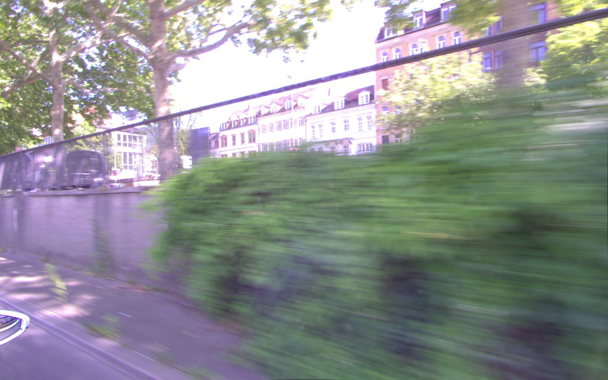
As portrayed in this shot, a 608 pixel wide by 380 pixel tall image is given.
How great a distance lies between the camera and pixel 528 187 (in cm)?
173

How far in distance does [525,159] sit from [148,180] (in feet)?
15.7

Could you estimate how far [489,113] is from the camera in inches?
90.0

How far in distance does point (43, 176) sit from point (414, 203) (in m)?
8.41

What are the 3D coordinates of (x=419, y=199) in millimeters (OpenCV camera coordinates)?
(808, 23, 2177)

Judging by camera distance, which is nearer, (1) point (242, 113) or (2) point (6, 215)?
(1) point (242, 113)

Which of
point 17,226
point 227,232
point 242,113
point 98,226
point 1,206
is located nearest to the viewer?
point 227,232

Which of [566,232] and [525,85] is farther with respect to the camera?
[525,85]

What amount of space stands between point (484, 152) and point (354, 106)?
1.27m

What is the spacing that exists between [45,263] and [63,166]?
1.94 metres

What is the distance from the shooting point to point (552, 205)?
1.61m

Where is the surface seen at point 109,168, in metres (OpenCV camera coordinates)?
(-3.53, -0.48, 5.63)

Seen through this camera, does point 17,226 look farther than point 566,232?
Yes

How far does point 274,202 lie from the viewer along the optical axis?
2904 mm

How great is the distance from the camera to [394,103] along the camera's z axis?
2778 millimetres

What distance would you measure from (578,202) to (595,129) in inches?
29.7

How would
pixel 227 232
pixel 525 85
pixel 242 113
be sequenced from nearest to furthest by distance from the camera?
pixel 525 85 < pixel 227 232 < pixel 242 113

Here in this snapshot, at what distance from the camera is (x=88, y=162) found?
5.95 m

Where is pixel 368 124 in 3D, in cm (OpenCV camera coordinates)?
(61, -65, 295)

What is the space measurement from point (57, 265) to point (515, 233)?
761cm

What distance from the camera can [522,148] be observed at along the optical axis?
192 cm

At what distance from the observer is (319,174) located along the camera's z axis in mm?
2817

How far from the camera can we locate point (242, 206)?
9.97 feet
